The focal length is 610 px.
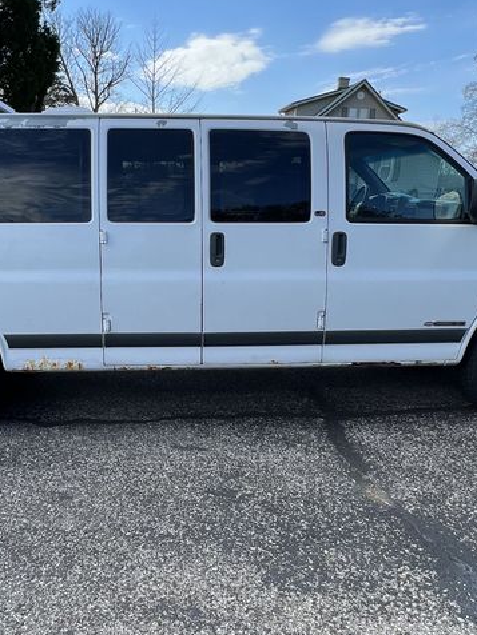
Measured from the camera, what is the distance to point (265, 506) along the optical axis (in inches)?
140

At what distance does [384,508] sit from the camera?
141 inches

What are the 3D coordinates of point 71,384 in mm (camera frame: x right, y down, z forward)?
(-1593, 639, 5558)

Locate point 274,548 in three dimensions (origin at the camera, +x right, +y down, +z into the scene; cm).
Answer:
(17, 120, 313)

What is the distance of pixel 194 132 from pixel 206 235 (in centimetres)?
74

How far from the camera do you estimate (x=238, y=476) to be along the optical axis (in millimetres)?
3886

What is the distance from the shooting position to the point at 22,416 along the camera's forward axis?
4.72 m

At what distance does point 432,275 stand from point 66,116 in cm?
292

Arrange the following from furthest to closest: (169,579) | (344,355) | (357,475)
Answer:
(344,355)
(357,475)
(169,579)

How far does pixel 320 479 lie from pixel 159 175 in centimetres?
235

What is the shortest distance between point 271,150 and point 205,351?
1.54 meters

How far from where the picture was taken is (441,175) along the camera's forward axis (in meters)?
4.69

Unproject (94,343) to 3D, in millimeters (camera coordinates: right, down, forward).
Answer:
(-1075, 195, 4352)

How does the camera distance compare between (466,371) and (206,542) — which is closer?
(206,542)

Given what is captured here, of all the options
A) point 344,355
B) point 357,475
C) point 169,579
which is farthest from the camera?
point 344,355

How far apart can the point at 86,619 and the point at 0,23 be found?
862 cm

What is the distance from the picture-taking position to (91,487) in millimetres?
3668

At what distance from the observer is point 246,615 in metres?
2.62

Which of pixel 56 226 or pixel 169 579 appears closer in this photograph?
pixel 169 579

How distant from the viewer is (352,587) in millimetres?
2848

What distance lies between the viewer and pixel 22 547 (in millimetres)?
3035

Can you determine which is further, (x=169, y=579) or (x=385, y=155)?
(x=385, y=155)

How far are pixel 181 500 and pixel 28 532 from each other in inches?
35.0
